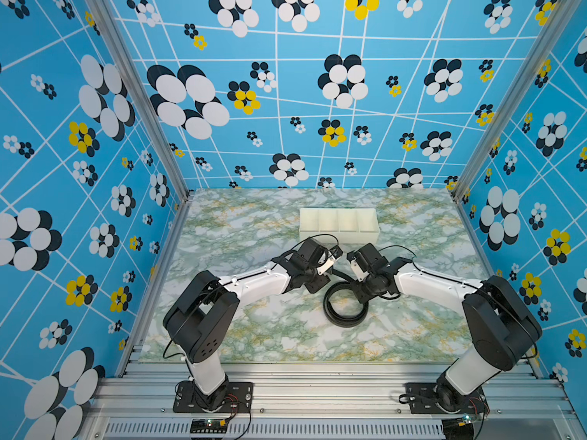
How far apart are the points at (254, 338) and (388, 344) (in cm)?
39.4
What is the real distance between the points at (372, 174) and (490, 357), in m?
0.836
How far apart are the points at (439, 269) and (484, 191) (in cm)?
35.3
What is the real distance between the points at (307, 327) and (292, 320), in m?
0.050
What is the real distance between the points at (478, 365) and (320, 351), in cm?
41.6
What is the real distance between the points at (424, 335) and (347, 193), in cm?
61.6
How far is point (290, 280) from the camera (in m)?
0.647
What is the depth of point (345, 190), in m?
1.255
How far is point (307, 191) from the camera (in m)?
1.239
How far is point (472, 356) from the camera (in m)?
0.547
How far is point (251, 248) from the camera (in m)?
1.060
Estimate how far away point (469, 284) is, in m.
0.515
